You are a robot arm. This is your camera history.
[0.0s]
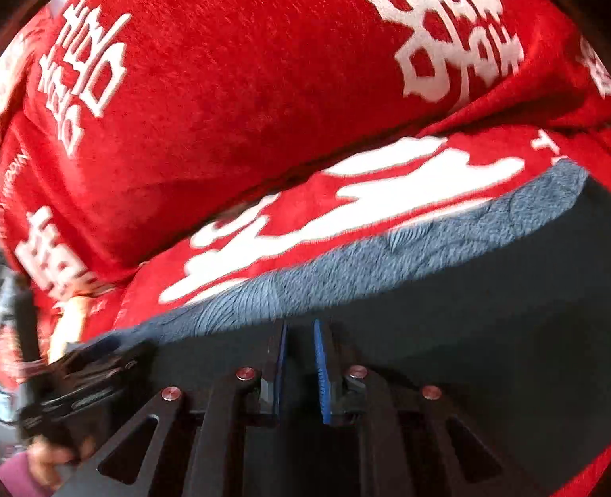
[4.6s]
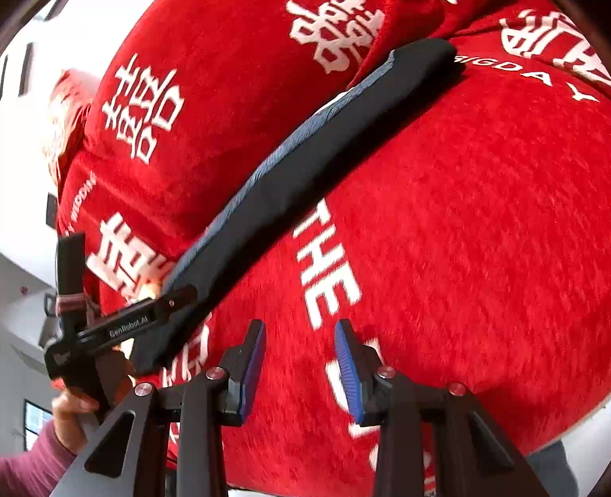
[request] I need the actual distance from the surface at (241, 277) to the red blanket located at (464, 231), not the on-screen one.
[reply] 8.3 inches
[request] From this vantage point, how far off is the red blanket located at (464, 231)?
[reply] 4.3 inches
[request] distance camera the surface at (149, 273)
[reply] 26.6 inches
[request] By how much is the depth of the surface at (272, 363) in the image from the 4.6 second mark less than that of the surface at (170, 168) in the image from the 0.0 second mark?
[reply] 3.1 inches
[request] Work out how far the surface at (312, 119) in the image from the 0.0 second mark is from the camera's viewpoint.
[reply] 8.2 inches
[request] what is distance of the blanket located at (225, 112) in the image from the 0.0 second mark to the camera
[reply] 7.9 inches
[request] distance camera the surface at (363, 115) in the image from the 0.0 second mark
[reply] 8.0 inches
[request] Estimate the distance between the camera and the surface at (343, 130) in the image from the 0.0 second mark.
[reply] 8.6 inches
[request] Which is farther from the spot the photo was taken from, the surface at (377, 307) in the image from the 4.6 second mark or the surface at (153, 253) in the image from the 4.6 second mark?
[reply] the surface at (153, 253) in the image from the 4.6 second mark
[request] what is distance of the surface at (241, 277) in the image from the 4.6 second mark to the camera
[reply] 9.9 inches
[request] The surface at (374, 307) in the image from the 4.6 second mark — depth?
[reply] 5.1 inches
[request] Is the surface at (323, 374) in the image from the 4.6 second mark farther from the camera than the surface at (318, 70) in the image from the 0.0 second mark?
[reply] no
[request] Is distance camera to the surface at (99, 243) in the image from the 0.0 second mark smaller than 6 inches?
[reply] no
